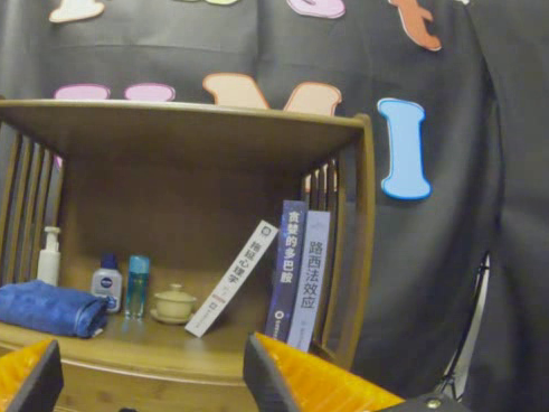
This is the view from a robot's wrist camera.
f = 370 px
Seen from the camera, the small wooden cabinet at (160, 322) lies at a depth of 64.7 centimetres.
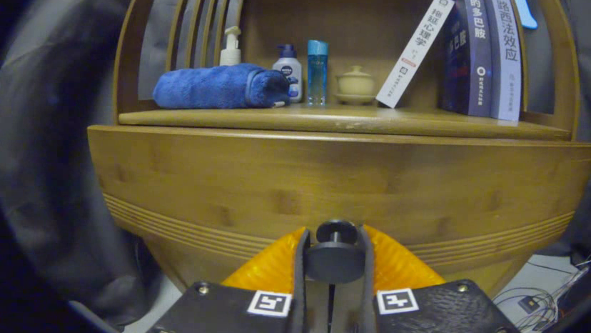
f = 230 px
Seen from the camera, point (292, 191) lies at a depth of 16.5 centimetres.
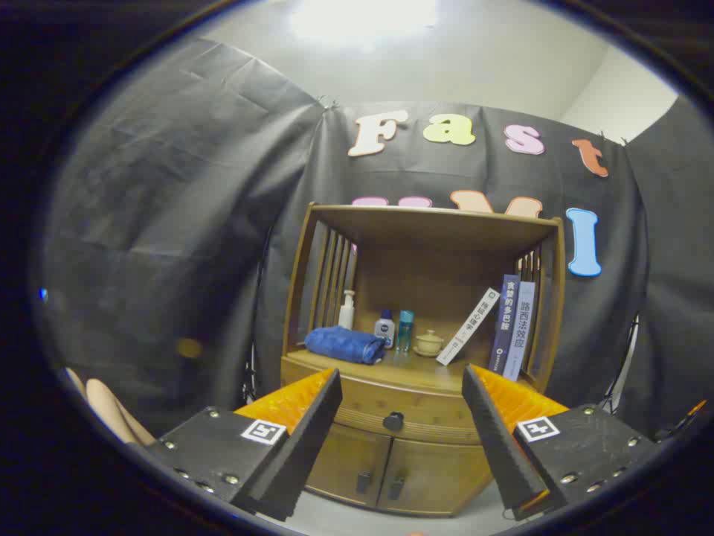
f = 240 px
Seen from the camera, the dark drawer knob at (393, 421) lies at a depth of 34.2 centimetres.
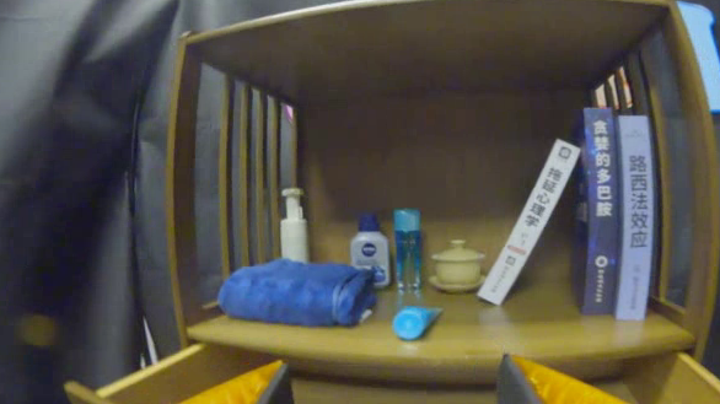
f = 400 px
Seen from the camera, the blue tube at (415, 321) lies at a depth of 37.8 centimetres.
